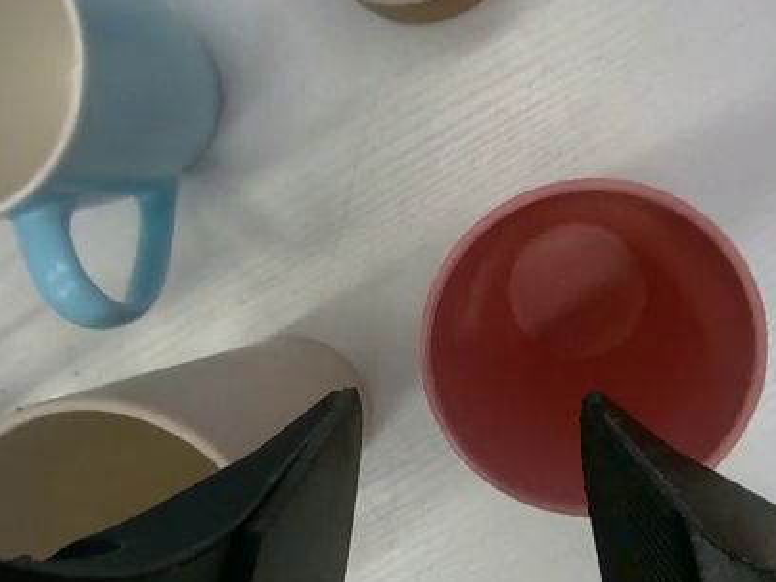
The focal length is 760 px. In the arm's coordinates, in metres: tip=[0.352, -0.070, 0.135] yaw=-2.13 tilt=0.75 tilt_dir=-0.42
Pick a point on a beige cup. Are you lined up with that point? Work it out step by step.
Beige cup: pixel (68, 468)
Going straight down, the gripper lands at: (511, 304)
Error right in the picture ≈ -0.113 m
Error up in the picture ≈ -0.035 m
Picture right, in the arm's axes = (cos(yaw), sin(yaw)) = (cos(-2.13), sin(-2.13)) = (-0.531, -0.848)
Picture up, in the arm's axes = (-sin(yaw), cos(yaw)) = (0.848, -0.531)
Move = error right · picture right + error up · picture up = -0.113 · (-0.531, -0.848) + (-0.035) · (0.848, -0.531) = (0.030, 0.114) m
Goal = tip + move = (0.352, -0.070) + (0.030, 0.114) = (0.382, 0.044) m
Length of the move = √(0.030² + 0.114²) = 0.118 m
Lined up (within 0.02 m)? 0.118 ≥ 0.02, so no
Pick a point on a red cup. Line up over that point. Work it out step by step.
Red cup: pixel (593, 286)
Going straight down, the gripper lands at: (511, 304)
Error right in the picture ≈ 0.028 m
Error up in the picture ≈ 0.006 m
Picture right, in the arm's axes = (cos(yaw), sin(yaw)) = (cos(-2.13), sin(-2.13)) = (-0.531, -0.848)
Picture up, in the arm's axes = (-sin(yaw), cos(yaw)) = (0.848, -0.531)
Move = error right · picture right + error up · picture up = 0.028 · (-0.531, -0.848) + 0.006 · (0.848, -0.531) = (-0.010, -0.027) m
Goal = tip + move = (0.352, -0.070) + (-0.010, -0.027) = (0.342, -0.097) m
Length of the move = √((-0.010)² + (-0.027)²) = 0.029 m
Lined up before the move (within 0.02 m)? 0.029 ≥ 0.02, so no
